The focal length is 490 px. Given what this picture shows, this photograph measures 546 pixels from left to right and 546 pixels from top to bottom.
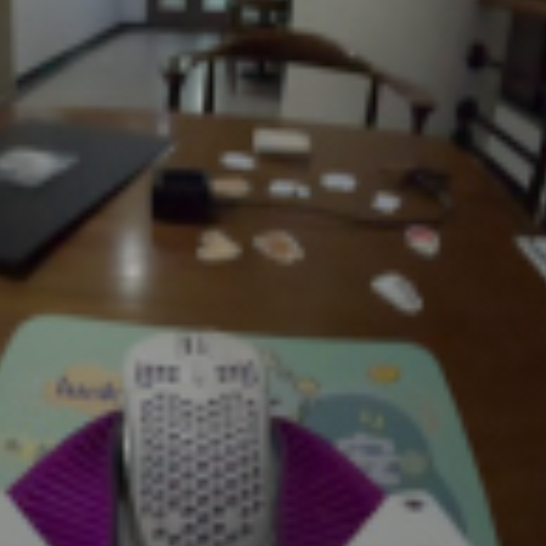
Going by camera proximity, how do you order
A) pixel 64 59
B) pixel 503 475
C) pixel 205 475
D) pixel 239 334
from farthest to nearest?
pixel 64 59 → pixel 239 334 → pixel 503 475 → pixel 205 475

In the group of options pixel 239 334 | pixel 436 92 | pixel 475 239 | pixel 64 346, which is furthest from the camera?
pixel 436 92

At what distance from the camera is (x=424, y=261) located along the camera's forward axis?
16.26 inches

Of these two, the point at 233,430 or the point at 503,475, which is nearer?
the point at 233,430

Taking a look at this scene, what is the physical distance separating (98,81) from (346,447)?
4.120m

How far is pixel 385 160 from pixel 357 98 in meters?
1.139

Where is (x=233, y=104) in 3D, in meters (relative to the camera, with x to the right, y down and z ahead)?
(-0.286, -1.323, 3.709)

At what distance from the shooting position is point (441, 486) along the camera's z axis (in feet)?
0.737

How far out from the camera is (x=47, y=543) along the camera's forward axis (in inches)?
3.16

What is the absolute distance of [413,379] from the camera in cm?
28.9

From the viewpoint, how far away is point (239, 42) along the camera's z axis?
1248 millimetres

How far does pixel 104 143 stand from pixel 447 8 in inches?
49.90

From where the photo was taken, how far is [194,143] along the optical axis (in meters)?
0.577

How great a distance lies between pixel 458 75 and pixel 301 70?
23.80 inches

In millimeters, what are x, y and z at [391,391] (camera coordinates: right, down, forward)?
(71, 69, 279)

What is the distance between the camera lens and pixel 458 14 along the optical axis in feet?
4.310

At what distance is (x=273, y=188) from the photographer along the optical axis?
1.614 feet

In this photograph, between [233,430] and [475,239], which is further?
[475,239]

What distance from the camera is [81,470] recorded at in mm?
111

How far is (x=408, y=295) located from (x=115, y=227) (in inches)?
9.43

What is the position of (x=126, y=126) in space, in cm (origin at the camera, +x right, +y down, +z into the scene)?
(-18.9, -19.2, 60.7)

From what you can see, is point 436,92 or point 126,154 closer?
point 126,154

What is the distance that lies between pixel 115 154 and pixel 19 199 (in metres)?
0.143
